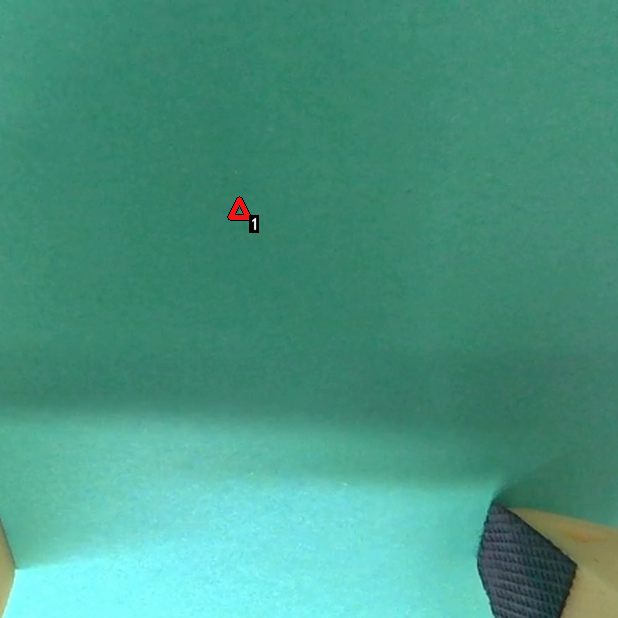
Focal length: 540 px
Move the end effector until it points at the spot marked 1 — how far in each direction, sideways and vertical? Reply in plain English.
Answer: Move the gripper 0.2 cm to the left and 5.8 cm up.
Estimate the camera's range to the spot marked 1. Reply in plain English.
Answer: It's about 6.4 cm away.
